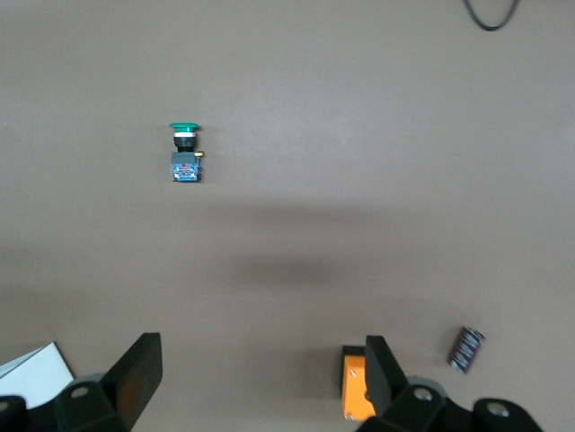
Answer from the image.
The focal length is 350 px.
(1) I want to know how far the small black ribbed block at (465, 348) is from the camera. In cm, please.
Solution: 50.8 cm.
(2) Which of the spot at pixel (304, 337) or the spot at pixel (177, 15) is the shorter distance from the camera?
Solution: The spot at pixel (177, 15).
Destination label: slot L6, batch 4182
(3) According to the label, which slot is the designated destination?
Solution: The designated destination is slot L6.
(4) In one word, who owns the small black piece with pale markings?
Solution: Unknown
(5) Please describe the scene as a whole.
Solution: The photo shows a mostly bare, greyish surface with a few small objects on it, including an item with a green top and blue lower section and a small black piece with pale markings. Black gripper parts enter from the bottom edge, near an orange item and a white, straight-edged item. A dark, curved cable-like loop is visible at the top right.
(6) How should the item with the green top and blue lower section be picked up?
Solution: It should be gripped gently around its body, without pressing on the green top.
